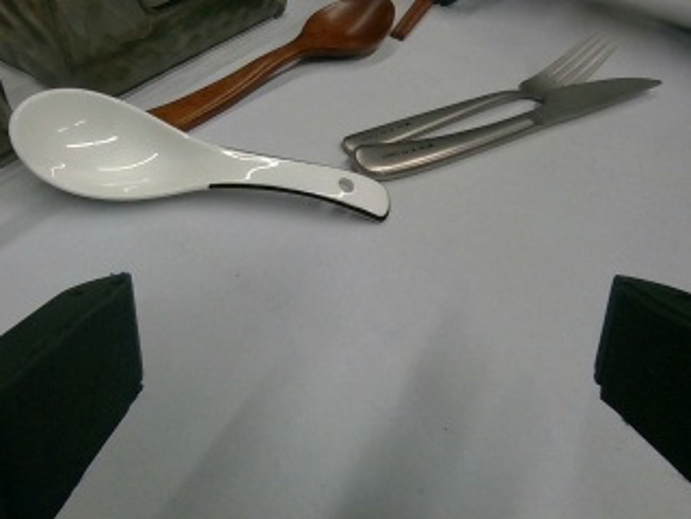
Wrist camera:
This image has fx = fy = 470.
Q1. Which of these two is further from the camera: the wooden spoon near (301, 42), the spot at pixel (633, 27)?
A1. the spot at pixel (633, 27)

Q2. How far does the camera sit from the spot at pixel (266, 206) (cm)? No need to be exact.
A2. approximately 18 cm

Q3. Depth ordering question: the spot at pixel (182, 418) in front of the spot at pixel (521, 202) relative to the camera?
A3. yes

